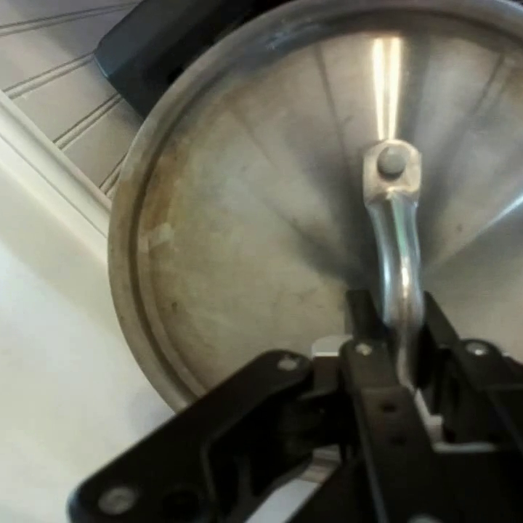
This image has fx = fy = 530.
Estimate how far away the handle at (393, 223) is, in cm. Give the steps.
True size ≈ 6.2 cm
Edges: (391, 139), (396, 345)
Size in the image = √((396 - 391)² + (345 - 139)²) = 206 px
Distance = focal length · true size / size in the image = 530 · 6.2 / 206 = 16.0 cm
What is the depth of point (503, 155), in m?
0.172
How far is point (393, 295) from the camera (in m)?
0.147
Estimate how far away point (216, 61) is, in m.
0.160
